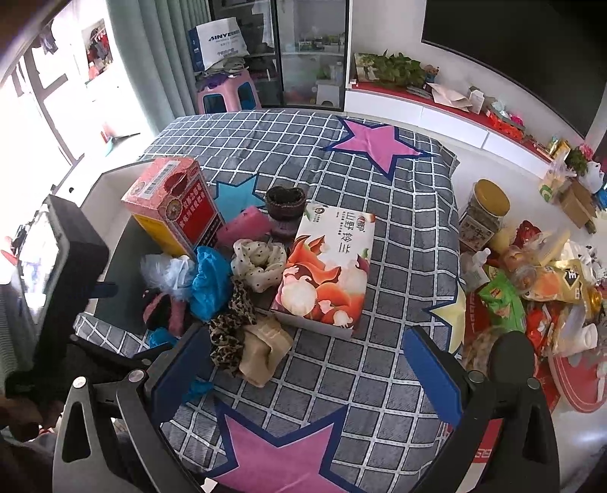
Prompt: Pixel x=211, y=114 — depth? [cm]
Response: Its depth is about 55.6 centimetres.

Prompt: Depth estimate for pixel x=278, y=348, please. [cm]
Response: I'd say 23.5 centimetres.

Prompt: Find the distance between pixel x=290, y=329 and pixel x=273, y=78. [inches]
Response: Somewhere around 67.4 inches.

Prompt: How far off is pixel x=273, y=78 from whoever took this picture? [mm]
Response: It's 1287 millimetres away.

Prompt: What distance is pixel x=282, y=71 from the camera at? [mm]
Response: That's 1241 millimetres.

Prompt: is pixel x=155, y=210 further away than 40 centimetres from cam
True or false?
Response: false

